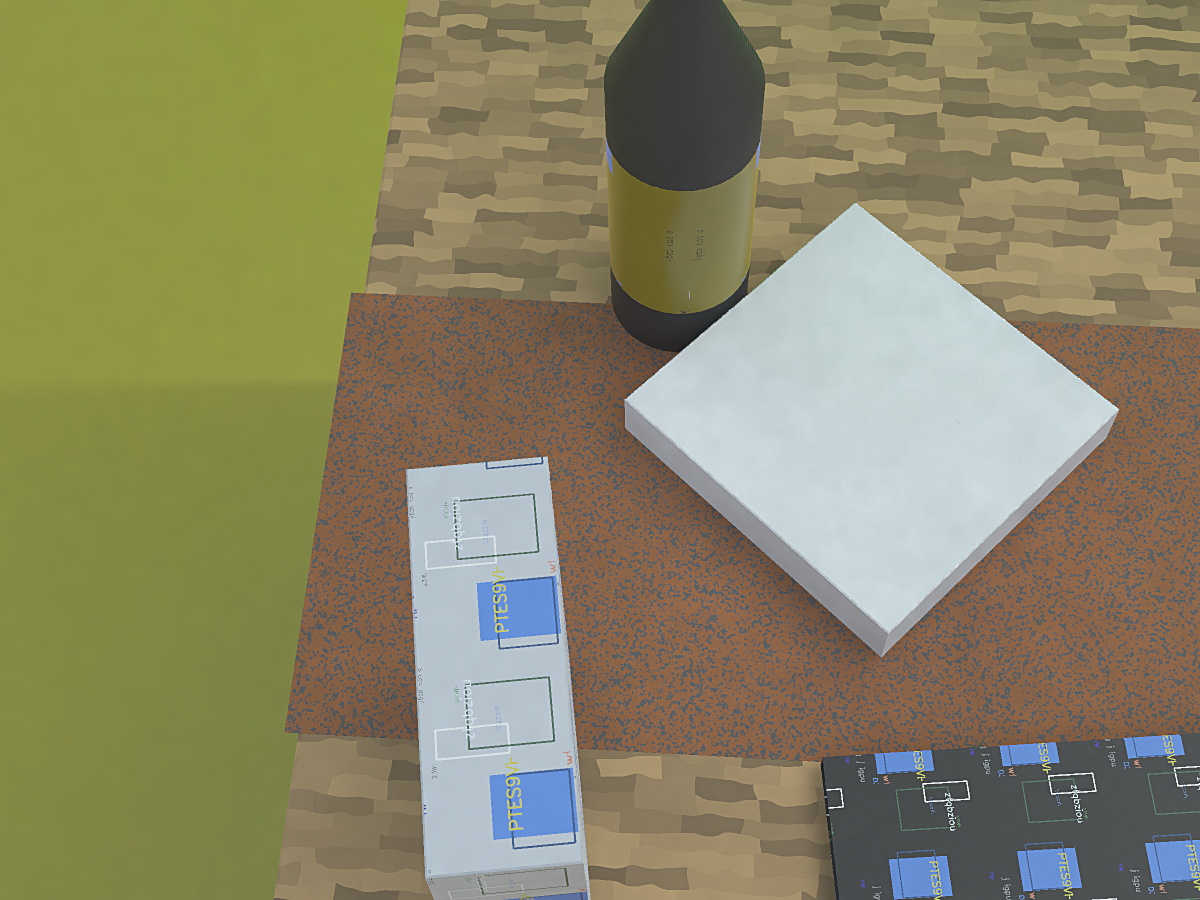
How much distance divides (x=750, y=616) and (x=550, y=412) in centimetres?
15.9

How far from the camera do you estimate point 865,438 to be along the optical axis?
946mm

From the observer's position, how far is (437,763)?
2.204ft

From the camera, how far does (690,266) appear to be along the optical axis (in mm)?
935

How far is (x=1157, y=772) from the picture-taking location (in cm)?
88.1

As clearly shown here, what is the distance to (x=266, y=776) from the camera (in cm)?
164.4

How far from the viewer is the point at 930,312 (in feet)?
3.216

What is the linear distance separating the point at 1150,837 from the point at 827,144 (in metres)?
0.436

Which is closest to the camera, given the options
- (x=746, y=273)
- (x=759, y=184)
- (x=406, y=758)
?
(x=406, y=758)

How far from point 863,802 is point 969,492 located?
0.168 metres

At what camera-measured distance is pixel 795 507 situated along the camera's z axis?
929 millimetres

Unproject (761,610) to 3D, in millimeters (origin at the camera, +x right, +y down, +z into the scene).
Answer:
(82, 82, 938)

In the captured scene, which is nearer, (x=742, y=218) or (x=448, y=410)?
(x=742, y=218)

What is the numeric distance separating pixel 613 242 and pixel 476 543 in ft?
0.955

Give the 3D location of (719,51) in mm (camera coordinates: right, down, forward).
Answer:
(53, -178, 822)

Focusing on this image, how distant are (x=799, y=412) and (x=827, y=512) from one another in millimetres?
59

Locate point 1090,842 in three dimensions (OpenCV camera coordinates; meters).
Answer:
(0.231, 0.185, 0.866)

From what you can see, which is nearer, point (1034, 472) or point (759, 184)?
point (1034, 472)

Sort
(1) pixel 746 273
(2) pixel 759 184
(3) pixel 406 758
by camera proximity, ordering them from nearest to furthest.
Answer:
(3) pixel 406 758 < (1) pixel 746 273 < (2) pixel 759 184

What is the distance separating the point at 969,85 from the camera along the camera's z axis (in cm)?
109.2

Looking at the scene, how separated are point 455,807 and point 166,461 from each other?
1197mm

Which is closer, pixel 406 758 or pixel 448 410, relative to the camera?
pixel 406 758

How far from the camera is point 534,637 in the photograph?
2.277 feet
